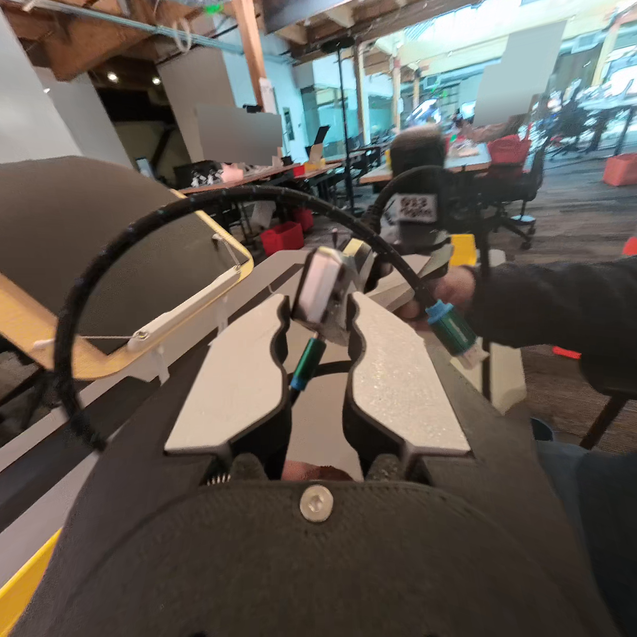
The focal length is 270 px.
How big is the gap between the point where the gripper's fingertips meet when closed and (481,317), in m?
0.25

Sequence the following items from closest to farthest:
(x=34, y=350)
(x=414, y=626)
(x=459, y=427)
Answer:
(x=414, y=626) < (x=459, y=427) < (x=34, y=350)

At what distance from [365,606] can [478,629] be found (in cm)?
1.5

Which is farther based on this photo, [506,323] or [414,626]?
[506,323]

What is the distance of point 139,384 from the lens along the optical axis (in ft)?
1.74

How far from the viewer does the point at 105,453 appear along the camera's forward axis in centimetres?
6.1

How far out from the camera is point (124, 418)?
461mm

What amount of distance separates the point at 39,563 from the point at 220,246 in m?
0.43

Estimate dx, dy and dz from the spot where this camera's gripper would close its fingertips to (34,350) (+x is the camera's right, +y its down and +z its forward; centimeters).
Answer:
(-29.8, 4.4, 13.7)

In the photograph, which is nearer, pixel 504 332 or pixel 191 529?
pixel 191 529

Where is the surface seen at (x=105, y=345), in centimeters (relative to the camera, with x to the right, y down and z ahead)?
(-24.8, 3.2, 31.1)

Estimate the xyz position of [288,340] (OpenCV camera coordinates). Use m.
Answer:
(-0.063, 0.047, 0.565)

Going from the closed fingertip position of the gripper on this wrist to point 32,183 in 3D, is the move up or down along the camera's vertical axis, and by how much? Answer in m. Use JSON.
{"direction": "up", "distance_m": 0.195}

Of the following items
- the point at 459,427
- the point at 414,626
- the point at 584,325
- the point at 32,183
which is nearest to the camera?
the point at 414,626

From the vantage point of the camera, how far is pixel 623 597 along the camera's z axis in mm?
220

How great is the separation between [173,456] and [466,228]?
2.46 m

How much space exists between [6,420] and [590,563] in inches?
96.37

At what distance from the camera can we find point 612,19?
13.521 ft

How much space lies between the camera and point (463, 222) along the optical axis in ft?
5.95

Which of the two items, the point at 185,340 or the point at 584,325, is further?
the point at 185,340

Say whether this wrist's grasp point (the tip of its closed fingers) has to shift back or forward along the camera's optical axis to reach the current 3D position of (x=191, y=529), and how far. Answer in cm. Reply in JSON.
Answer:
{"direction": "back", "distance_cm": 9.7}

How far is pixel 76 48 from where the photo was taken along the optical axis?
459.3cm

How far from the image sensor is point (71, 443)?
435 millimetres

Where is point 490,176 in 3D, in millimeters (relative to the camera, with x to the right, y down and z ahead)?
(1334, -1099, 2077)

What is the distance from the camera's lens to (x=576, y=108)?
409.9 cm

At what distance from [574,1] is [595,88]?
1.29 m

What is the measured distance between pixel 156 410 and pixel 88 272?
6.3 cm
